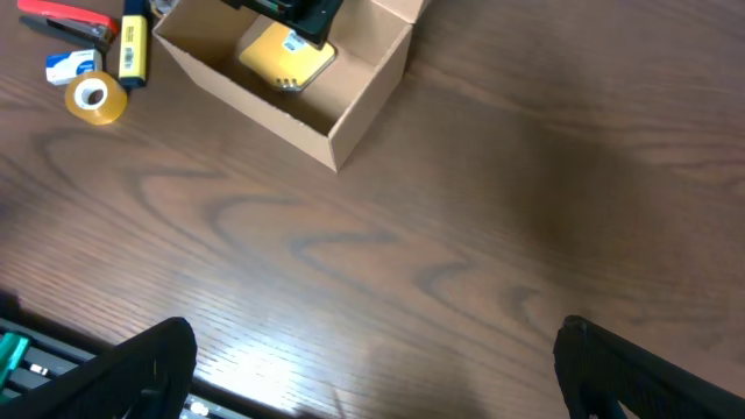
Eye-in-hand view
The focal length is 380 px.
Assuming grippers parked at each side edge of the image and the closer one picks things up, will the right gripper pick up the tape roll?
No
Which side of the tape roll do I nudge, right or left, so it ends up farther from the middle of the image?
Right
